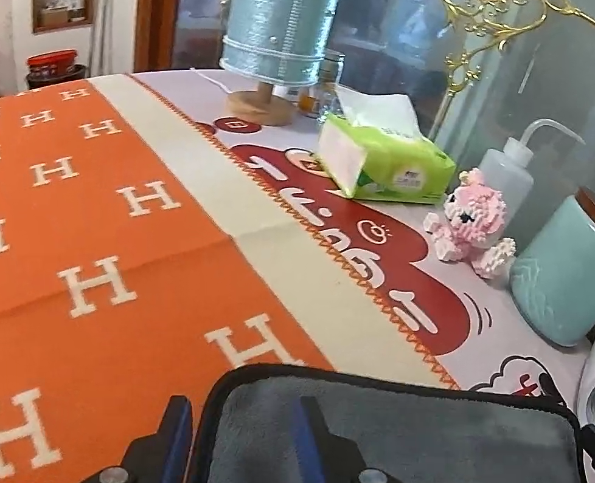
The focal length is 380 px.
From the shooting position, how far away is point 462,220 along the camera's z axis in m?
0.34

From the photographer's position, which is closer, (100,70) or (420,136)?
(420,136)

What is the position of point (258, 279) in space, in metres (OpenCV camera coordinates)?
(-0.027, 0.026, 0.262)

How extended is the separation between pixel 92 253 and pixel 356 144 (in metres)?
0.26

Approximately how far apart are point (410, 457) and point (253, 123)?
17.45 inches

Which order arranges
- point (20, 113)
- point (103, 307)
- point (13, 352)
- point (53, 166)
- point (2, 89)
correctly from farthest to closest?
point (2, 89)
point (20, 113)
point (53, 166)
point (103, 307)
point (13, 352)

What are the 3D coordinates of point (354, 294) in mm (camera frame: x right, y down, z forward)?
(43, 38, 275)

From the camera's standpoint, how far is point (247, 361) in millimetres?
206

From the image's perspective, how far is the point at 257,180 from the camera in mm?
368

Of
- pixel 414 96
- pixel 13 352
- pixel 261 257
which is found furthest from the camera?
pixel 414 96

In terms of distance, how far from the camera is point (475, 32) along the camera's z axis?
0.41m

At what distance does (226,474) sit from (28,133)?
44.8 cm

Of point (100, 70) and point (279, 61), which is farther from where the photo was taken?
point (100, 70)

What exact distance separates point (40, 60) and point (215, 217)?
4.596 feet

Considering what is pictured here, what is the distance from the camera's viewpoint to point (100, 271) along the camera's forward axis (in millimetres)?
228

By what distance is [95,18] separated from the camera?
1302 mm

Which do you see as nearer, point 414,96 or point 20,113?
point 20,113

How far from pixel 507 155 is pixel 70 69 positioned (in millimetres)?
1512

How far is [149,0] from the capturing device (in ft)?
3.49

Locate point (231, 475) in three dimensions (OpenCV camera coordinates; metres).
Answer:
(-0.026, 0.100, 0.137)

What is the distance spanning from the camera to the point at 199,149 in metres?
0.40

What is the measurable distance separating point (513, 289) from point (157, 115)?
1.546 feet

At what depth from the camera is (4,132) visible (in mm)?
363
